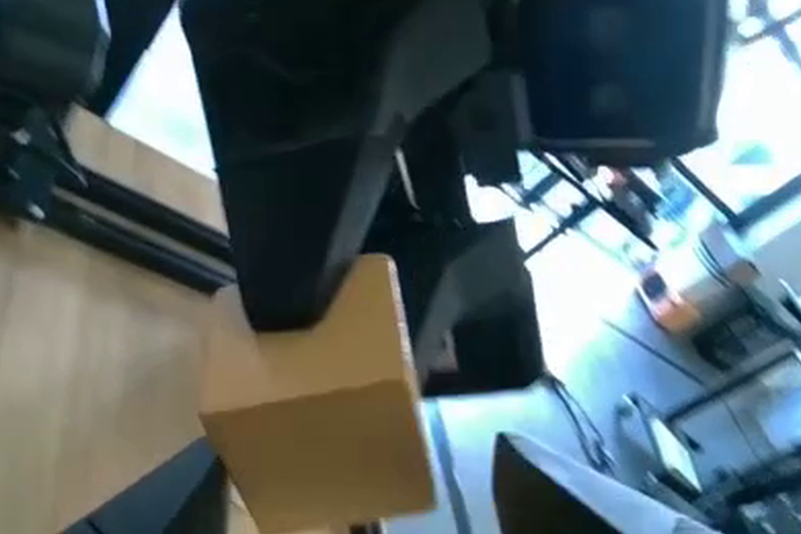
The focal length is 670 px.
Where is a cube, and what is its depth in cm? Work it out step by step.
Pixel: (325, 403)
Edge pixels: (200, 419), (418, 379)
Apparent size = √((418 − 200)² + (419 − 379)²) = 222 px
True size ≈ 3.3 cm
Distance from the camera = focal length × true size / apparent size = 670 × 3.3 / 222 = 10.0 cm
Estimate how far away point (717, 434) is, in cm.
368.4
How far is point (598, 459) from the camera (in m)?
3.07
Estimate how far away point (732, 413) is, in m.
3.74
